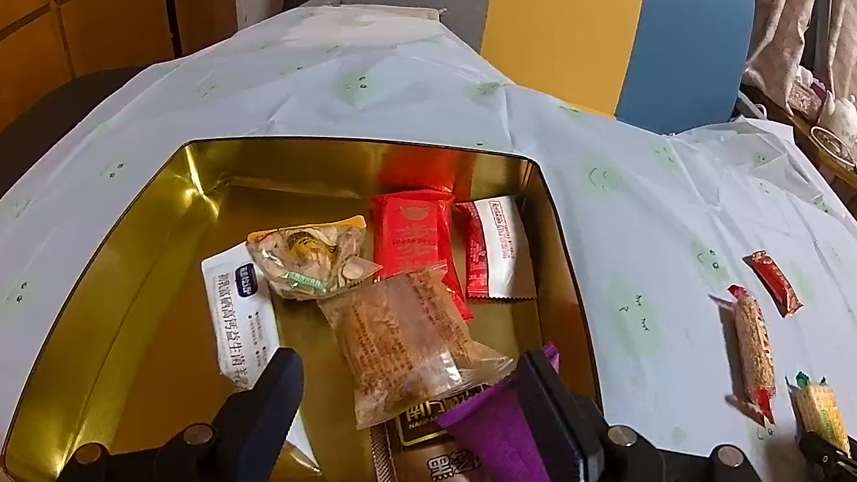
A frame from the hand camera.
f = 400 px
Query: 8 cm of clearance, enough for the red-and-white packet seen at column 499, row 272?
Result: Yes
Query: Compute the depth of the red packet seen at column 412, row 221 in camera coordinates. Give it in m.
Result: 0.259 m.
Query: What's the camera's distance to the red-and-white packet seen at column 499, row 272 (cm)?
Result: The camera is 24.7 cm from the red-and-white packet seen at column 499, row 272.
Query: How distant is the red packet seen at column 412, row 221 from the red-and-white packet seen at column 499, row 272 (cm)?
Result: They're about 6.5 cm apart.
